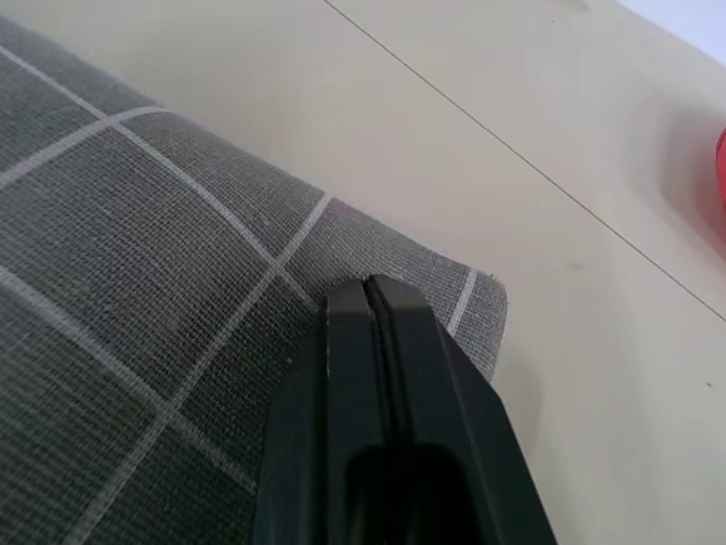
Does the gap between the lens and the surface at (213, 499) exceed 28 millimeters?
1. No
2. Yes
2
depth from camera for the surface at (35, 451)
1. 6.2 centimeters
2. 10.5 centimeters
1
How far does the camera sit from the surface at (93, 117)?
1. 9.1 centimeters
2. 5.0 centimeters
1
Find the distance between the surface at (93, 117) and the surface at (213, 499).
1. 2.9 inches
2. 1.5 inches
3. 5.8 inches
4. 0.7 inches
1
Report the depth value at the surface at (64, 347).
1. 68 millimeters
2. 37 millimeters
1
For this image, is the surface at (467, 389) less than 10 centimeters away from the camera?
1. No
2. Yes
2
